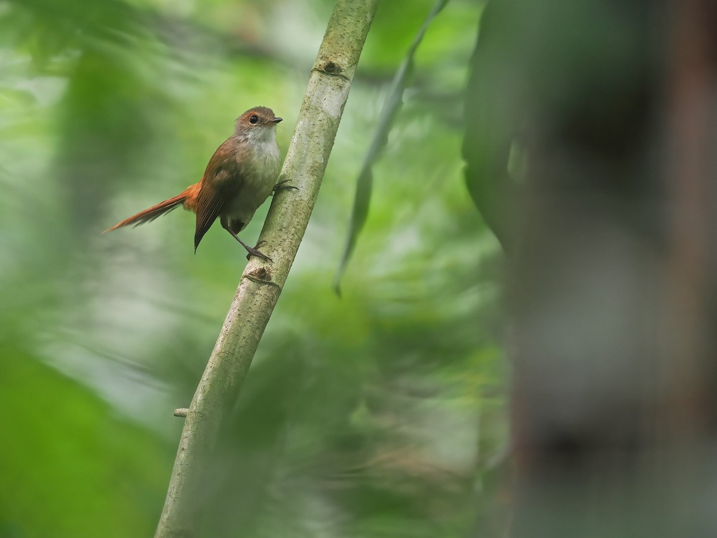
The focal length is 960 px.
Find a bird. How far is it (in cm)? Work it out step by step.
Position in the image: (230, 180)
Endpoints: (103, 232), (280, 121)
Size in pixels = √((280 − 103)² + (232 − 121)²) = 209 px
Physical size ≈ 12.6 cm
Depth = focal length × physical size / size in pixels = 960 × 12.6 / 209 = 57.9 cm
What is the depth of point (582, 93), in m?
0.318
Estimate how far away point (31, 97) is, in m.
0.506
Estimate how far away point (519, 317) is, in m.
0.322
